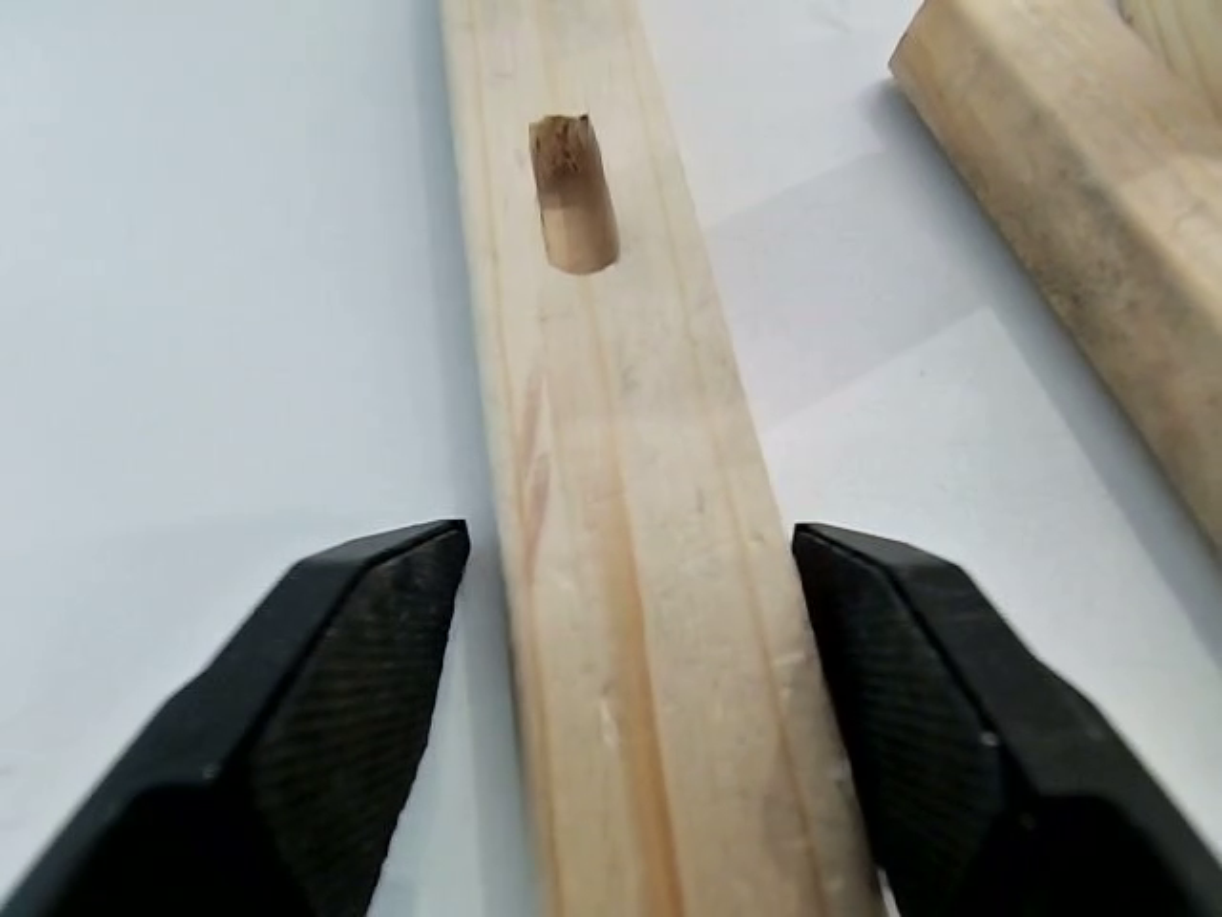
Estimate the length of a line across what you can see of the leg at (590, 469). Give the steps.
Real size ≈ 4.0 cm
Edges: (494, 485), (758, 443)
Apparent size = √((758 - 494)² + (485 - 443)²) = 267 px
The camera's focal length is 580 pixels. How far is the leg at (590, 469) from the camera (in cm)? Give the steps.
Distance = focal length × real size / apparent size = 580 × 4.0 / 267 = 8.7 cm
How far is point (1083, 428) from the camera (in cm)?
11.4
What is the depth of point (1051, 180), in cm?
11.5
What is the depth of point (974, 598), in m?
0.063
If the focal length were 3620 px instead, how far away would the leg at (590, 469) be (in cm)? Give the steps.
Distance = focal length × real size / apparent size = 3620 × 4.0 / 267 = 54.2 cm
